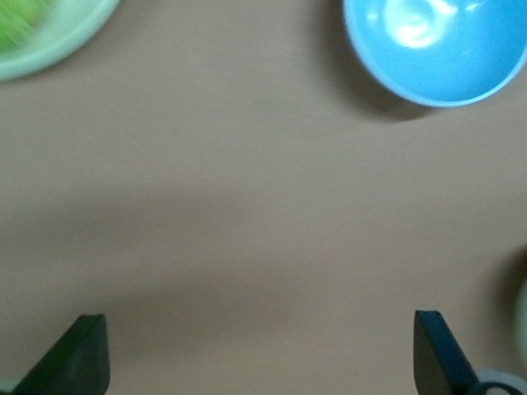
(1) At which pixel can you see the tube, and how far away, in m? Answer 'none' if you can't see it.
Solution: none
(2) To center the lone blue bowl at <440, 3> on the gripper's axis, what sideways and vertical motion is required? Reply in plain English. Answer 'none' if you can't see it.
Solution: Jog 0.116 m to the right and 0.134 m up.
